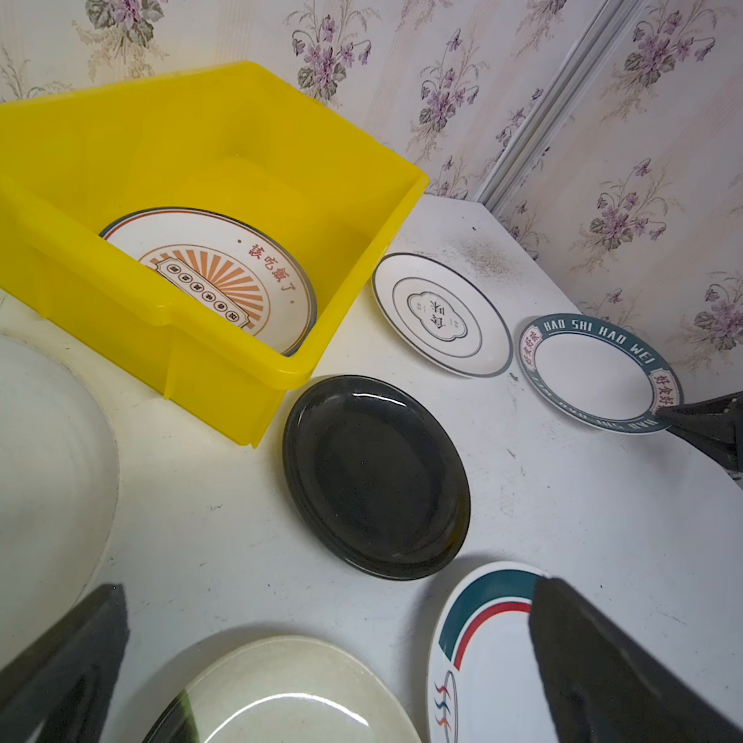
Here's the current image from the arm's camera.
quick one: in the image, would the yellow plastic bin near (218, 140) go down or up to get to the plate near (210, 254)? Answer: down
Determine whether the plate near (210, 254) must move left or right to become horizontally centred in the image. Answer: right
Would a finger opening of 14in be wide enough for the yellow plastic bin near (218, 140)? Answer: yes
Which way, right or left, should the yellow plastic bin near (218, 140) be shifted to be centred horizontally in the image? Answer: right
